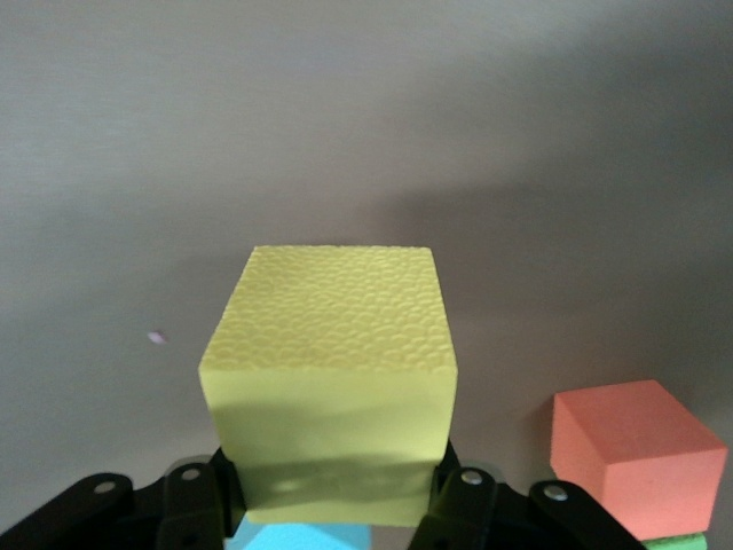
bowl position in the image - not in this picture
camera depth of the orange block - 0.219 metres
